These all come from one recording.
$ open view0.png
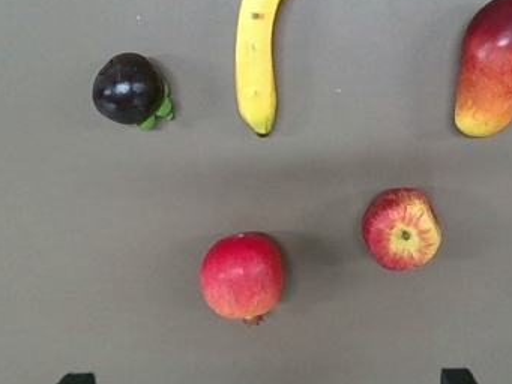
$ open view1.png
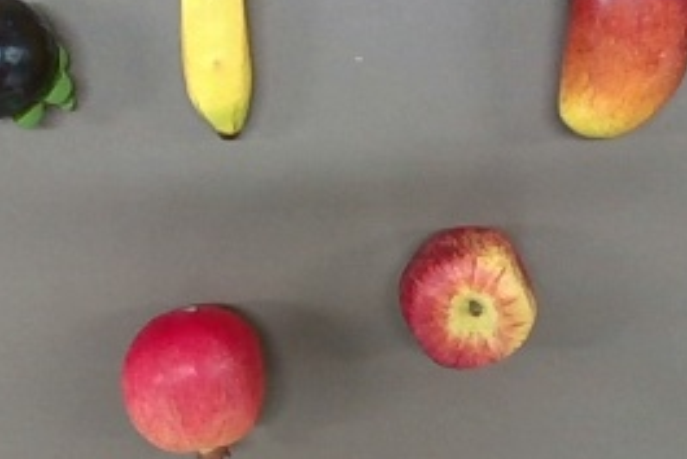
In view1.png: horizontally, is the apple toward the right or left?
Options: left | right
right
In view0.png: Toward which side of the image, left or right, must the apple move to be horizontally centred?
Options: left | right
left
